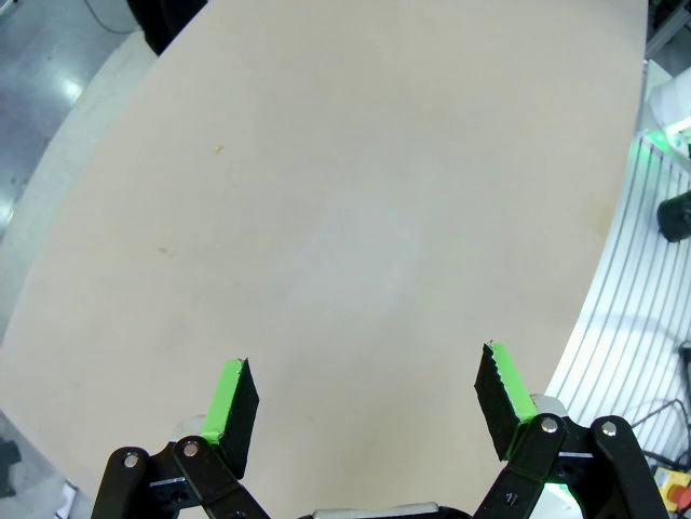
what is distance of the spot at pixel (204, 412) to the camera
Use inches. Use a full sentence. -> Along the camera's viewing axis, the spot at pixel (204, 412) is 14.6in out.
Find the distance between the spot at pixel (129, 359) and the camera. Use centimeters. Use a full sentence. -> From where the picture was taken, the spot at pixel (129, 359) is about 37.9cm away.
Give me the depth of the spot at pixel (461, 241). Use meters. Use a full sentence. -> Relative to the camera, the spot at pixel (461, 241) sits at a depth of 0.396m.
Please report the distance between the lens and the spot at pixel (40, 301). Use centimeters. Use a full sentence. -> In camera coordinates, the spot at pixel (40, 301) has a depth of 38.7cm.
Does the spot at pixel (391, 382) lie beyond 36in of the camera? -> No.
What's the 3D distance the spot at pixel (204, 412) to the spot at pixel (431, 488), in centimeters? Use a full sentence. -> A straight line from the spot at pixel (204, 412) to the spot at pixel (431, 488) would be 25.1cm long.
